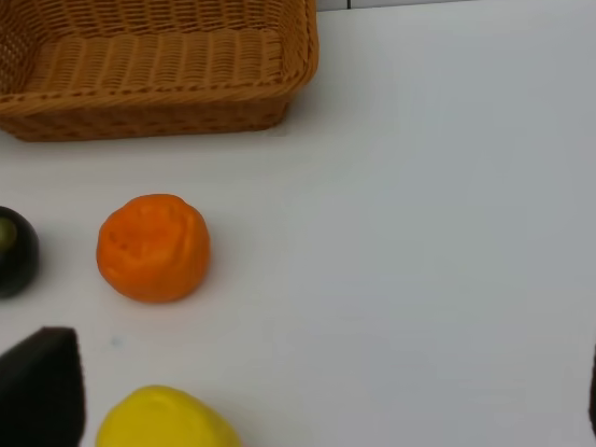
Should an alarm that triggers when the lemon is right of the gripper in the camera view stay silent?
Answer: Yes
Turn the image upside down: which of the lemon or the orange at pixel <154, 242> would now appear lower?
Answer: The orange
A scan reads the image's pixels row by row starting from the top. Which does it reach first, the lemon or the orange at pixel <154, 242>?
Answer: The orange
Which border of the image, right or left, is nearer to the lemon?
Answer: Left
